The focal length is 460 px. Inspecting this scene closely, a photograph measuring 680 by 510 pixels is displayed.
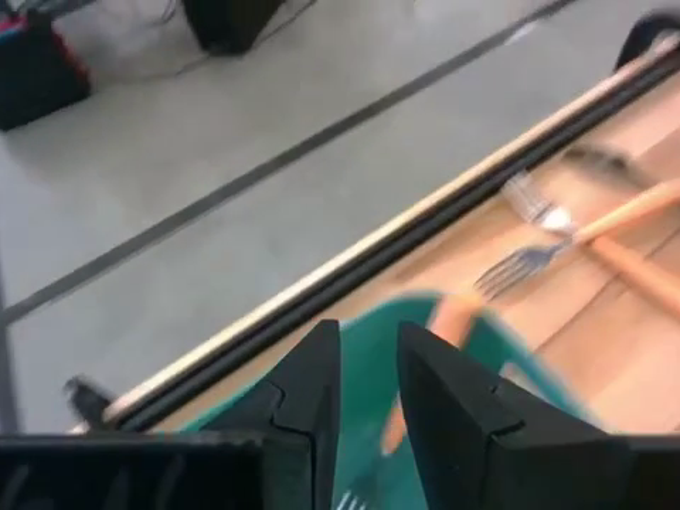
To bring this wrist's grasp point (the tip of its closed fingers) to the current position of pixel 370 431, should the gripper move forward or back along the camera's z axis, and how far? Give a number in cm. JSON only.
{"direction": "forward", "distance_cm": 23.2}

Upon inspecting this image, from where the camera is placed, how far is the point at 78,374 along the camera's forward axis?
138.1 cm

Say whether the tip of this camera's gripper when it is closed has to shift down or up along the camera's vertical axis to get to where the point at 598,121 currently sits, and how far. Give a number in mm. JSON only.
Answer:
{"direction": "up", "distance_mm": 159}

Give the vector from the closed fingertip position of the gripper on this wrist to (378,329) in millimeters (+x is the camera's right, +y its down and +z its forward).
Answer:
(17, 26, 175)

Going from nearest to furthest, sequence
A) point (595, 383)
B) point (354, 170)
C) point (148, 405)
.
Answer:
point (595, 383) < point (148, 405) < point (354, 170)

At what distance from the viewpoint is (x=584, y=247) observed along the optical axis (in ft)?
1.33

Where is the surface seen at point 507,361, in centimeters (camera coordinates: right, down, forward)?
(9.3, 5.9, 25.6)

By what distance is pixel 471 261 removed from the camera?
41.6 cm

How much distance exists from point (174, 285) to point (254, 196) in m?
0.43

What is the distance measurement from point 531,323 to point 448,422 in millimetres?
336

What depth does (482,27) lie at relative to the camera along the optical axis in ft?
6.77

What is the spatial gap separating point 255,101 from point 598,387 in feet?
6.39

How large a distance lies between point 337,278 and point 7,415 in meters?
1.45

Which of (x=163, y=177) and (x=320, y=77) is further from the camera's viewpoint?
(x=320, y=77)

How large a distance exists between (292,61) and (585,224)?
6.560ft

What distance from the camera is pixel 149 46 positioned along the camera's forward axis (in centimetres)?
243.0

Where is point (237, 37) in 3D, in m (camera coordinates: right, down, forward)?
(-0.489, -1.032, 2.166)

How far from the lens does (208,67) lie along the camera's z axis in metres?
2.25

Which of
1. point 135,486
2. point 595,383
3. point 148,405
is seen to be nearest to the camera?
point 135,486

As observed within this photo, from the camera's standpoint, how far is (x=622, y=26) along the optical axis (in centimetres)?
189.5

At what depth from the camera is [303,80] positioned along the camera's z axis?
2065 mm

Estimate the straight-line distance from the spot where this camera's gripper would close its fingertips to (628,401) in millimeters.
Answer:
310

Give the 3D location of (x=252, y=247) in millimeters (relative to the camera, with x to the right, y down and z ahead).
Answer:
(-298, -26, 1557)

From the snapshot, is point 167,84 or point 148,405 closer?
point 148,405

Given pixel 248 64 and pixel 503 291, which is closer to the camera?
pixel 503 291

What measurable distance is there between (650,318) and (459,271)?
0.491 ft

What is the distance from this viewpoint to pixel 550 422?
0.06 meters
